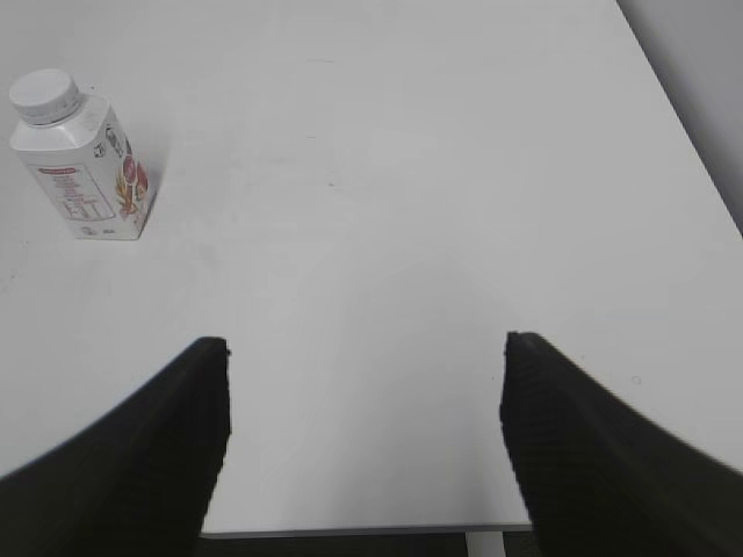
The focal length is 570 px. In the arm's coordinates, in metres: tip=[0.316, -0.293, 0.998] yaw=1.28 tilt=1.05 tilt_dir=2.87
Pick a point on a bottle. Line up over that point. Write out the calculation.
Bottle: at (89, 174)
Where the gripper would land: below the picture
Error right in the picture ≈ -0.188 m
Error up in the picture ≈ 0.227 m
Picture right, in the arm's axes = (cos(yaw), sin(yaw)) = (cos(1.28), sin(1.28)) = (0.287, 0.958)
Picture up, in the arm's axes = (-sin(yaw), cos(yaw)) = (-0.958, 0.287)
Move = error right · picture right + error up · picture up = -0.188 · (0.287, 0.958) + 0.227 · (-0.958, 0.287) = (-0.271, -0.115) m
Target = tip + move = (0.316, -0.293) + (-0.271, -0.115) = (0.045, -0.408) m
Length of the move = √((-0.271)² + (-0.115)²) = 0.294 m
Lined up before moving (within 0.02 m)? 0.294 ≥ 0.02, so no
